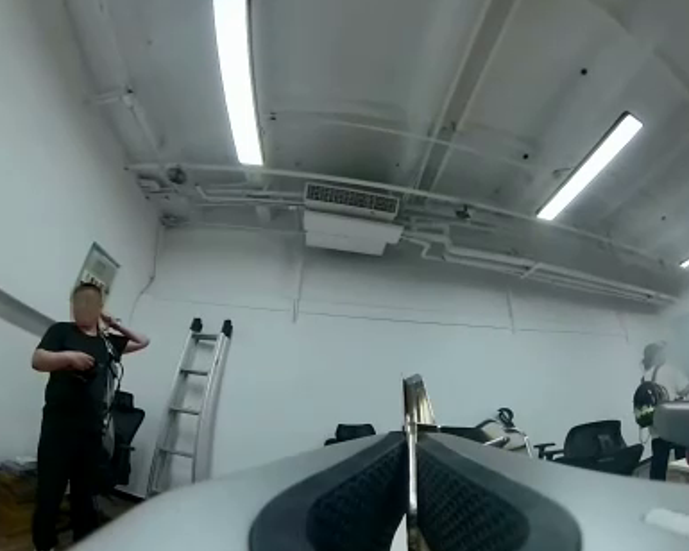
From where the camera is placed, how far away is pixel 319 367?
9.870 metres

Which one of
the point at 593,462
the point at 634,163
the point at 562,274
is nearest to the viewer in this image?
the point at 593,462

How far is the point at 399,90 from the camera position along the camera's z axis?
305.55 inches

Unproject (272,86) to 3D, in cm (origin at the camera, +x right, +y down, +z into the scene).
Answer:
(-244.2, -589.4, 807.4)

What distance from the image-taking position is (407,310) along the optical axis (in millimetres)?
11174

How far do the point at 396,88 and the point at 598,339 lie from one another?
15.468 meters

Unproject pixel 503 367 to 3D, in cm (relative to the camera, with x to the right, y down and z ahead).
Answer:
(671.0, 389.1, 981.1)

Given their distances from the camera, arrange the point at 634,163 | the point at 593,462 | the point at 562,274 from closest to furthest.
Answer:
the point at 593,462
the point at 634,163
the point at 562,274

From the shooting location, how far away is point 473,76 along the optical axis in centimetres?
682.2

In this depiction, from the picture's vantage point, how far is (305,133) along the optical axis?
9535mm

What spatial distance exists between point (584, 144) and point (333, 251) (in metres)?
11.470

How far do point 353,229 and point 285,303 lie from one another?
3.995 metres

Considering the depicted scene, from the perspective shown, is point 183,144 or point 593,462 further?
point 183,144

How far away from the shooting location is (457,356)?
10101mm

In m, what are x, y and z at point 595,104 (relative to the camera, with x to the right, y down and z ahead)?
(8.114, -6.505, 6.329)

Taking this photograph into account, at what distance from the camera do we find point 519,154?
904.1 centimetres

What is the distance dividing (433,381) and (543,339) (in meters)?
6.226

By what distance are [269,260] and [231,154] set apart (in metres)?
4.484

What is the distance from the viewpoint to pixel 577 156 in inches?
323.11

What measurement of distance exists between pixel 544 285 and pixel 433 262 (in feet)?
21.392

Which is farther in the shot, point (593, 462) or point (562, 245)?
point (562, 245)

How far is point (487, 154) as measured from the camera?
29.276ft
